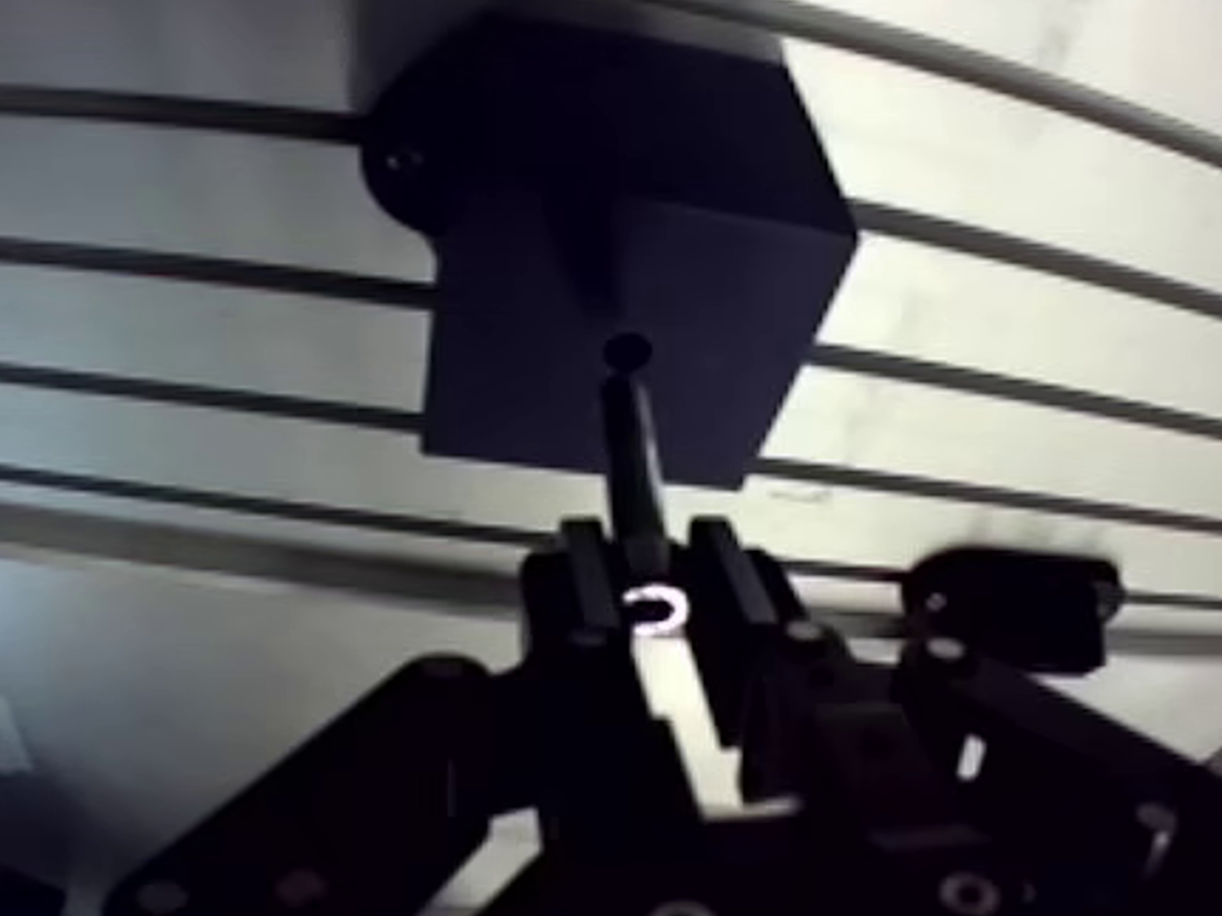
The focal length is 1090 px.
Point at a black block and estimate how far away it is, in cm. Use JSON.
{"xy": [619, 219], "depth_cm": 19.1}
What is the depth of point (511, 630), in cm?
39.2
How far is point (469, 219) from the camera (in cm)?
19.3
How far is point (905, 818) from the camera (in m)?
0.09
